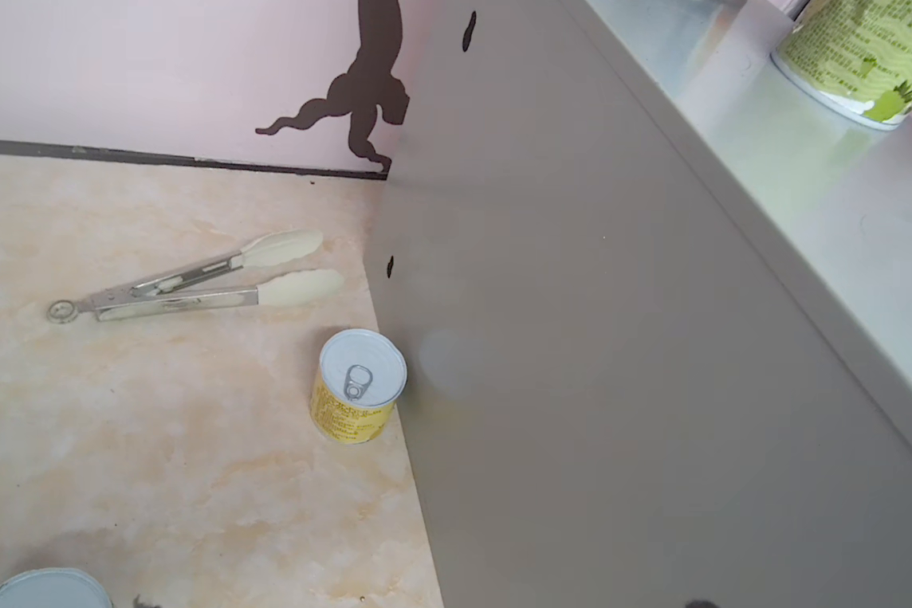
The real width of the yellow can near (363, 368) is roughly 70 millimeters.
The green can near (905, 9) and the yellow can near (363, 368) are 374 millimeters apart.
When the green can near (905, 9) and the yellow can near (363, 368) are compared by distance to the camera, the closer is the green can.
